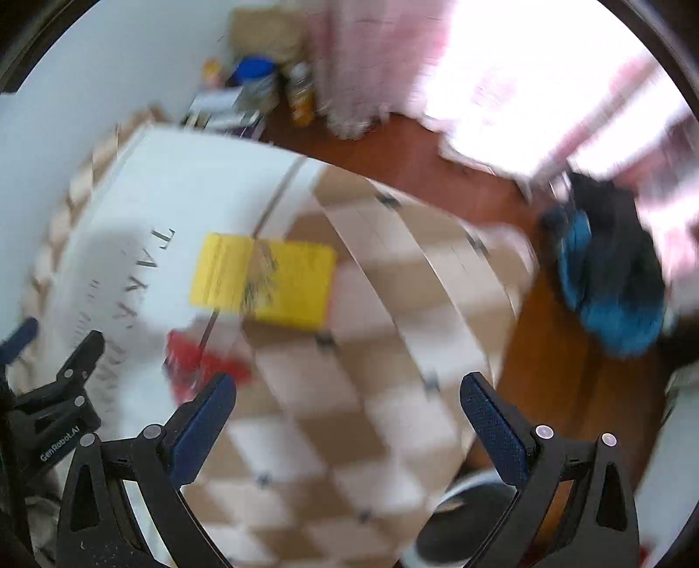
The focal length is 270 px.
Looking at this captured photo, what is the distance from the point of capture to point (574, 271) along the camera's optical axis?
21.22 inches

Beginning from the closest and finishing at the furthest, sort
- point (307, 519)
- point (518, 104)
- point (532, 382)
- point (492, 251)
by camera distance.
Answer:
point (307, 519)
point (492, 251)
point (518, 104)
point (532, 382)

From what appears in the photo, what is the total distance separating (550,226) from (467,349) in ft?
2.525

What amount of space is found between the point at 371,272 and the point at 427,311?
4.7cm

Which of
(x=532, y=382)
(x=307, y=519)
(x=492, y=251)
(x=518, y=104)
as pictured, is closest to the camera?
(x=307, y=519)

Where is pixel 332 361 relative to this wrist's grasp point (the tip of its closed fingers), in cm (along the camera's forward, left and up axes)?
(3.9, 1.1, -0.5)

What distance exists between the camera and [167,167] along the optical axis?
18.3cm

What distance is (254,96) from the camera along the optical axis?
58.9 cm

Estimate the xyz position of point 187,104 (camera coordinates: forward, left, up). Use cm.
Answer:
(54.4, 48.0, 56.9)

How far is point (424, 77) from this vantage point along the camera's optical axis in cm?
53.4

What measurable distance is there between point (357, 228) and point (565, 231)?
698 mm

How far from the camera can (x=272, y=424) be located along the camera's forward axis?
15.8 cm

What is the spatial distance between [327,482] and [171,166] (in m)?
0.285

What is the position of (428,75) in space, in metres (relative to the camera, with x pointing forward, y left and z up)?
(0.524, -0.219, 0.596)

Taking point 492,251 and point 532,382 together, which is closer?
point 492,251

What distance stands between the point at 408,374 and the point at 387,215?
11.3cm

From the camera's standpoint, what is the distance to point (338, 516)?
0.149m

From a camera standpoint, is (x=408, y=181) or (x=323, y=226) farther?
(x=408, y=181)

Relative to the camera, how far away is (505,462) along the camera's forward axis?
6.1 centimetres

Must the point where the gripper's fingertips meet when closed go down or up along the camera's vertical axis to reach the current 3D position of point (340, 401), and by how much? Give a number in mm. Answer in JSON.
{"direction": "down", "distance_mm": 31}

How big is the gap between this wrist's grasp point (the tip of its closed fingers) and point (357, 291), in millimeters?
62

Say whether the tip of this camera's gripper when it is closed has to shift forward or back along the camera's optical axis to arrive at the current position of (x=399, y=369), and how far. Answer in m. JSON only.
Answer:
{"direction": "forward", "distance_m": 0.042}

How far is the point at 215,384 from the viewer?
84 mm

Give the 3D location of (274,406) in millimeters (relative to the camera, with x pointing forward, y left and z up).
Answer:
(160, 48, -72)

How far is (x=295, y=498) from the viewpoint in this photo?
14.9 cm

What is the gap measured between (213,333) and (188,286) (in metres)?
0.039

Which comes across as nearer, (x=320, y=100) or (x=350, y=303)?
(x=350, y=303)
